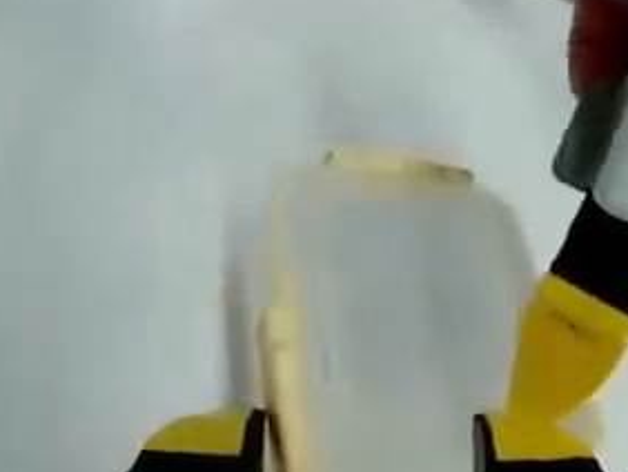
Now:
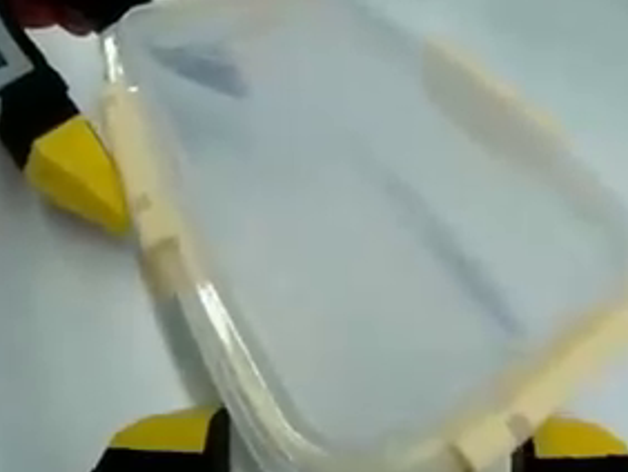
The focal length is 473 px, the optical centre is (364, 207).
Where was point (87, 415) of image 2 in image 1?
[158, 244]
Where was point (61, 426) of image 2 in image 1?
[136, 244]
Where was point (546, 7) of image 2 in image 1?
hidden
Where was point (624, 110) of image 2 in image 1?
hidden
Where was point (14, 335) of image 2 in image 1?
[120, 171]
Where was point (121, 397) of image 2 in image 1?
[186, 242]
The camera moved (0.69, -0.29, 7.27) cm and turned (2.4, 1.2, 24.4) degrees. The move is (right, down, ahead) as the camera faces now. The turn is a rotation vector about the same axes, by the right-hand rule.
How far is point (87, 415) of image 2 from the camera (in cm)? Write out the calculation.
Same point in image 1: (158, 244)
Lens distortion: too large to triangulate
Depth by eye: about 11.5 cm
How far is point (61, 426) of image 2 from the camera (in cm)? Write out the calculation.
Same point in image 1: (136, 244)
Lens distortion: too large to triangulate
Depth by eye: about 11.0 cm
